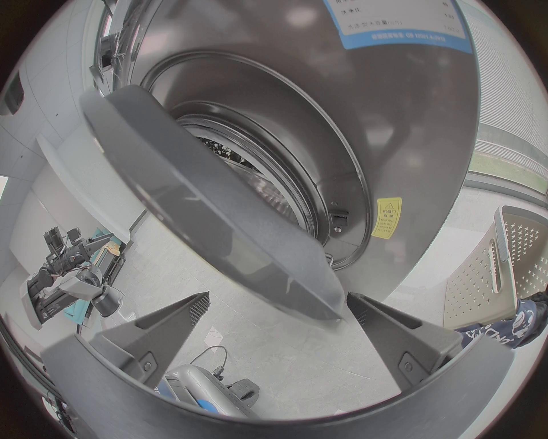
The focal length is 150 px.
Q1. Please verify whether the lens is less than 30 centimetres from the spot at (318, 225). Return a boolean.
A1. True

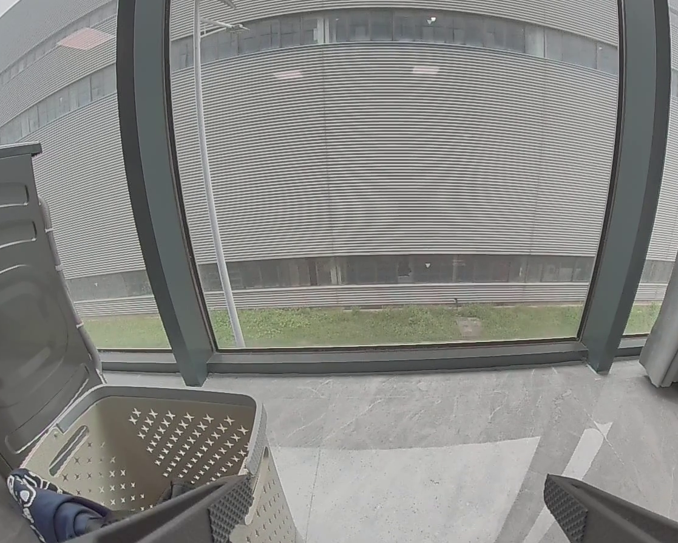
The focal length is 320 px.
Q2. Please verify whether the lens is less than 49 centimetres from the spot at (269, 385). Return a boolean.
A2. False

